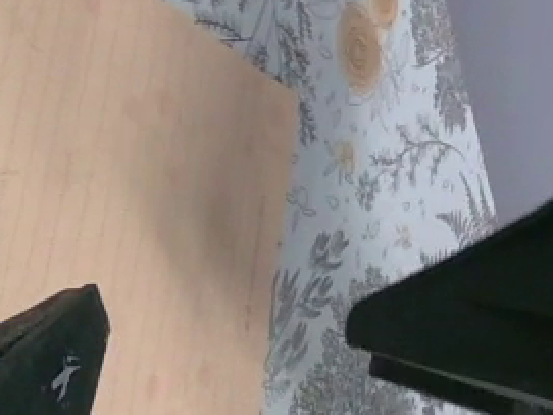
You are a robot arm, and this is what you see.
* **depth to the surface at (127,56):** 27 cm
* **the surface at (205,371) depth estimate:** 29 cm
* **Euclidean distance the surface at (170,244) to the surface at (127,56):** 6 cm
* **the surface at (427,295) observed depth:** 25 cm
